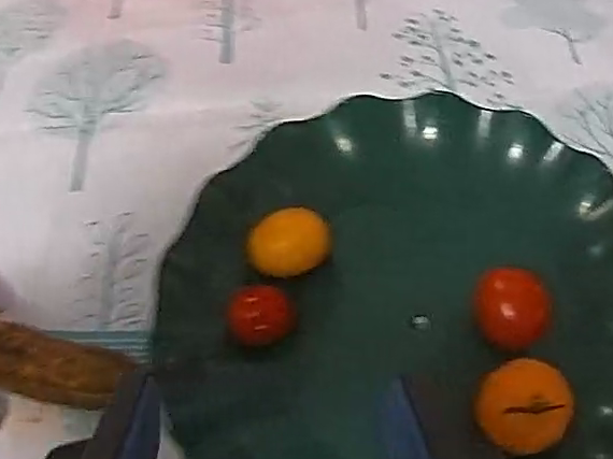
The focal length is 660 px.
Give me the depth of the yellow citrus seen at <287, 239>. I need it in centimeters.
about 30 cm

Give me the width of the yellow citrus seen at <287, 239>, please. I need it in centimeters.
about 4 cm

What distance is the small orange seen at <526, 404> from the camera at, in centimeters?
about 24 cm

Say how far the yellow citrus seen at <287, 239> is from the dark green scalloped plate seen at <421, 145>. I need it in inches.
about 4 in

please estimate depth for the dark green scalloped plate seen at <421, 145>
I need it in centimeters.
about 33 cm

